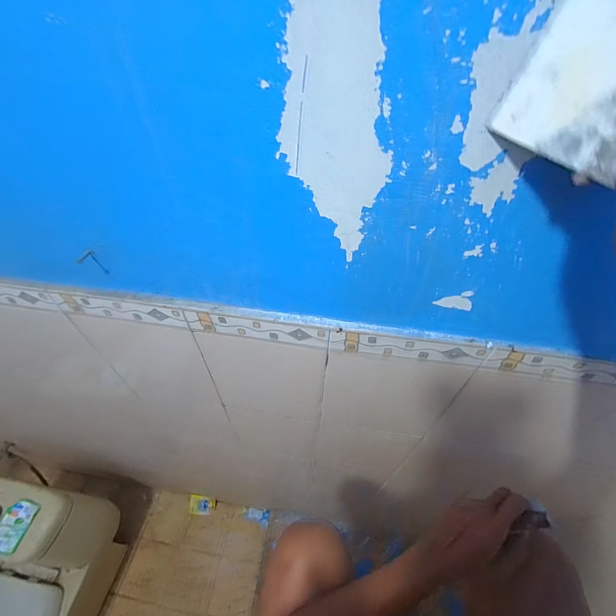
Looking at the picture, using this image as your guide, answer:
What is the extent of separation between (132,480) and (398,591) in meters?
1.553

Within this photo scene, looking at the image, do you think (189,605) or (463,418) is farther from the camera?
(189,605)

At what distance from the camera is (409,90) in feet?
0.657

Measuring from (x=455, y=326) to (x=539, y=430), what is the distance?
11.82 inches

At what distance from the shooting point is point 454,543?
39.1 cm

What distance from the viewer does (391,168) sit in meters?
0.238

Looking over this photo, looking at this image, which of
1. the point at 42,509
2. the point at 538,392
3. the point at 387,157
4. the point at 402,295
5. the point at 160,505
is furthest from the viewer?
the point at 160,505

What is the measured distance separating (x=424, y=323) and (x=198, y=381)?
4.828ft

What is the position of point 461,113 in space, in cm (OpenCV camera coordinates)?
(10.4, -13.1, 20.5)

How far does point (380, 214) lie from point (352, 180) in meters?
0.040

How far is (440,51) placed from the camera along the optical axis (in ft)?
0.603

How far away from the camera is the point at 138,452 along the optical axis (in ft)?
4.954

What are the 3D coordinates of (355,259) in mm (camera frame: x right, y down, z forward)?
(48, -50, 308)

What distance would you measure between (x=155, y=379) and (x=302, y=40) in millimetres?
1665

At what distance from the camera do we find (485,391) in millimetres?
432

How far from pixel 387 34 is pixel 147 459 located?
6.010ft

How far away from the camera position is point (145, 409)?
60.95 inches

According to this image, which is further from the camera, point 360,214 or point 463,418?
point 463,418

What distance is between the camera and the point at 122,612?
1.255 metres

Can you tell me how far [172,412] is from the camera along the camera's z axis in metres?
1.578

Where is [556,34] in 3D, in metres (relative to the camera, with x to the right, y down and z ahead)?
(0.138, -0.152, 0.168)

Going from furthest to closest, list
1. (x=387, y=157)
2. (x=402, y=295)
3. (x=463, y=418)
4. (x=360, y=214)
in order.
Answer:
(x=463, y=418) > (x=402, y=295) > (x=360, y=214) > (x=387, y=157)

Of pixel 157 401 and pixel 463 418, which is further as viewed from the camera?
pixel 157 401
